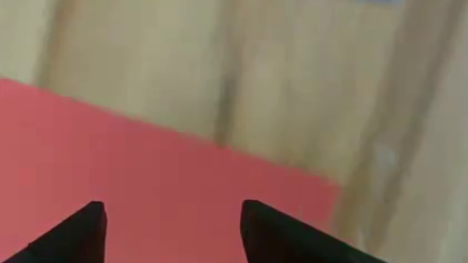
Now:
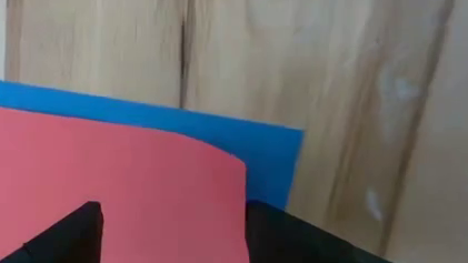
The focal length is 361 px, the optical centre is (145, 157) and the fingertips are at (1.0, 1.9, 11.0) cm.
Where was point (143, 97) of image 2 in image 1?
[182, 129]
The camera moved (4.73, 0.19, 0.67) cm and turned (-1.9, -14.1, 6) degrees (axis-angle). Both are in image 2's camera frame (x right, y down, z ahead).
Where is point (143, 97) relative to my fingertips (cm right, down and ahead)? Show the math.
In image 1: (182, 129)
Lens distortion: small
Corrected for the turn = (182, 129) rotated by (1.9, 14.1, -6) degrees = (272, 106)
Shift in x = 272 - 143 = 129 px
Pixels from centre = 272 - 145 = 127 px
Depth = (focal length * move right - pixels from centre * move ahead) / shift = (361 * 4.73 - 127 * 0.67) / 129 = (1707.53 - 85.09) / 129 = 1622.44 / 129 = 12.6 cm
Right of the camera = (x - centre x) * depth / focal length = (143 - 145) * 12.6 / 361 = -0.1 cm
Down from the camera = (y - centre y) * depth / focal length = (97 - 157) * 12.6 / 361 = -2.1 cm
Offset = (right, down, depth) - fingertips = (-0.1, -2.1, 12.6) - (1.0, 1.9, 11.0) = (-1.1, -4.0, 1.6) cm
If I closed now, would that point be between the fingertips? no
